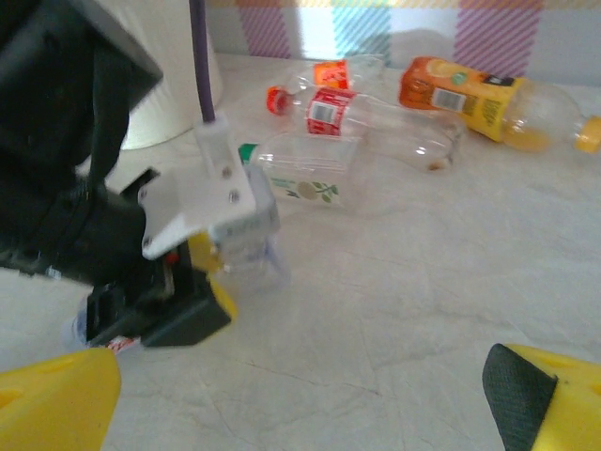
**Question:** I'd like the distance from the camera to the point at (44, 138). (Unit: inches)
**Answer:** 5.8 inches

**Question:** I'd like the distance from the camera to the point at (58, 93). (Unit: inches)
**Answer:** 5.5 inches

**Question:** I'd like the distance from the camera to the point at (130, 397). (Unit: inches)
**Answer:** 11.6 inches

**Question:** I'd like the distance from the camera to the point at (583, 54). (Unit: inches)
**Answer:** 16.3 inches

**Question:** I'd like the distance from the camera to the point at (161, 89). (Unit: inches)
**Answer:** 18.7 inches

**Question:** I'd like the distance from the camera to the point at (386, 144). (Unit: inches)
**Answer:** 15.5 inches

